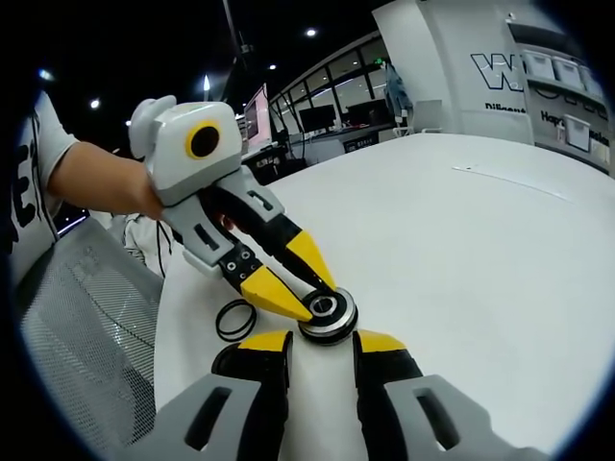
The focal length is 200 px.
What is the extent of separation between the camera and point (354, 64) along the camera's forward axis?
2.61 metres

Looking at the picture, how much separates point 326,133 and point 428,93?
132.1 centimetres

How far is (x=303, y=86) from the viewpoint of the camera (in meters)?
3.62

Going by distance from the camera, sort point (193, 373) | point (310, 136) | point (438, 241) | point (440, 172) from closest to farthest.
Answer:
point (193, 373) < point (438, 241) < point (440, 172) < point (310, 136)

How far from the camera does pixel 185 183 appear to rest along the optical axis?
0.12 m

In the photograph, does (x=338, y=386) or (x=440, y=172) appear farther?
(x=440, y=172)

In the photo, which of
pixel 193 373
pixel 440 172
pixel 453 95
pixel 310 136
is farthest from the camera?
pixel 310 136

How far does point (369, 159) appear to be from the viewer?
0.56m

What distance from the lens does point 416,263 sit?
0.17 m

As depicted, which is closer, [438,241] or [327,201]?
[438,241]

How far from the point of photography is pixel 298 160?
238.2 cm

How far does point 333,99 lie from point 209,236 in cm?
421.5

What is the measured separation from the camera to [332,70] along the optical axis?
295.9 centimetres

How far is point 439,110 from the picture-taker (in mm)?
1565

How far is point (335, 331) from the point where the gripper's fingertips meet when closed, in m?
0.01

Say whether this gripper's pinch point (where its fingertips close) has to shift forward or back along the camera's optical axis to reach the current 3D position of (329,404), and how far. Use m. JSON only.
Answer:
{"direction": "back", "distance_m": 0.037}

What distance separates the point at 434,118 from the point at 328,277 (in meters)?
2.34

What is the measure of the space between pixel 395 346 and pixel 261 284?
0.08 m

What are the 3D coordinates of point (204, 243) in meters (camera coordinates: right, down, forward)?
(-0.076, 0.005, 0.123)

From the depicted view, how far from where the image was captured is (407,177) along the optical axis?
1.180 ft

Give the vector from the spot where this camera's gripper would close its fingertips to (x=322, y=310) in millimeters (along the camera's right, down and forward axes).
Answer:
(0, -11, 8)

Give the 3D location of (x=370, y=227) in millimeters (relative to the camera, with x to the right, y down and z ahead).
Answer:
(66, -11, 244)

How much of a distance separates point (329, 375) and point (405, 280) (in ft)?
0.32

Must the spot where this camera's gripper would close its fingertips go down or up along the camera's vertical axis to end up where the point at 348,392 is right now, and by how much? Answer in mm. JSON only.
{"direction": "down", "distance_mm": 30}

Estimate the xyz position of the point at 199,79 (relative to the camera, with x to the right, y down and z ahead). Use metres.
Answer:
(-1.931, -2.593, 2.180)

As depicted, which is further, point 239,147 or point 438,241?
point 438,241

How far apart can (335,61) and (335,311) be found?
4.27 metres
